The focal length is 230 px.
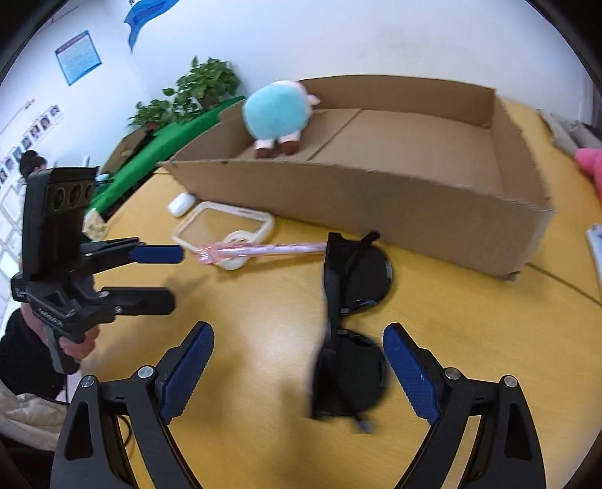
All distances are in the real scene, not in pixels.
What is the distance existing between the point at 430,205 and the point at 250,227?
0.20m

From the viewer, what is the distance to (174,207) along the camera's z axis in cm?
33.0

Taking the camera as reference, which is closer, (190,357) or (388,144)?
(190,357)

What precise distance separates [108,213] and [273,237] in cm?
101.1

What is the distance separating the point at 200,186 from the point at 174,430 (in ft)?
0.99

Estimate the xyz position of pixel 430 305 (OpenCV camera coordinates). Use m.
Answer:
(0.104, 0.036, 0.158)

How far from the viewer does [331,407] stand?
0.427 ft

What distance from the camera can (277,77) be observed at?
2.886 ft

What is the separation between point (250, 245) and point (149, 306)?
0.12 m

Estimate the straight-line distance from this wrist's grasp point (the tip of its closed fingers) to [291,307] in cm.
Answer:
6.6

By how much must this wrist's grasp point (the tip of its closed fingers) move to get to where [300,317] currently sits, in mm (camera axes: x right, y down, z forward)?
(1, 11, 58)

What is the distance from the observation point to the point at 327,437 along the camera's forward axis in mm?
123

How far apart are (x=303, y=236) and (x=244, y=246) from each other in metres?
0.06

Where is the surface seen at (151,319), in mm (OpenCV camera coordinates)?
(-180, 73, 237)

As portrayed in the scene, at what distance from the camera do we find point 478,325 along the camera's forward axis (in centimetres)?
13.4

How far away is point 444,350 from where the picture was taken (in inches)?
5.31

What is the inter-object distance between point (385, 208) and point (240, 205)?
0.623 feet

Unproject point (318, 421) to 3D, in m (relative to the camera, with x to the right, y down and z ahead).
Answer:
(0.014, 0.113, 0.133)

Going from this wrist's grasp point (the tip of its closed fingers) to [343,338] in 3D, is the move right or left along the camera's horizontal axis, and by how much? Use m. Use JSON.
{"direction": "right", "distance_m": 0.032}

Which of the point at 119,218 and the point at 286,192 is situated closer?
the point at 286,192

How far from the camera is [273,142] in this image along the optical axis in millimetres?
350

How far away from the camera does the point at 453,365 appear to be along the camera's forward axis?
0.412 ft

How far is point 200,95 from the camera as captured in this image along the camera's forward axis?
861 mm

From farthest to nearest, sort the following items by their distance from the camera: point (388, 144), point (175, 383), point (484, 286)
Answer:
point (388, 144) → point (484, 286) → point (175, 383)

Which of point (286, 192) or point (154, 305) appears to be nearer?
point (154, 305)

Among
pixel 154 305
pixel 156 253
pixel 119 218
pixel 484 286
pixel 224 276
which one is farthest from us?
pixel 119 218

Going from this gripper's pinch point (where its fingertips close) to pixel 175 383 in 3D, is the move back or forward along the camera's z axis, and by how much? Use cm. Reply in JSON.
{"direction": "back", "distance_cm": 6.1}
